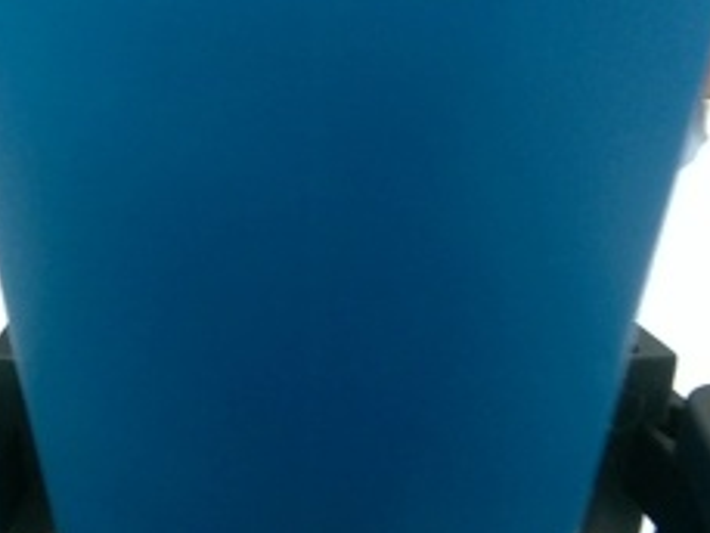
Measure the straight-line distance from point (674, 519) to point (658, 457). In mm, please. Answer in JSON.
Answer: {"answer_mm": 7}
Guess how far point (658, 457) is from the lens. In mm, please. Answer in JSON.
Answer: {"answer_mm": 84}
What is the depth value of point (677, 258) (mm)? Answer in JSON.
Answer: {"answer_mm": 220}
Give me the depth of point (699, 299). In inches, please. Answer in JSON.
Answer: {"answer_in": 8.0}
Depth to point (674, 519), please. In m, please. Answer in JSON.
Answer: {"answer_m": 0.080}
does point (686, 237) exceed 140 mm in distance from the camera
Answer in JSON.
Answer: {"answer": true}
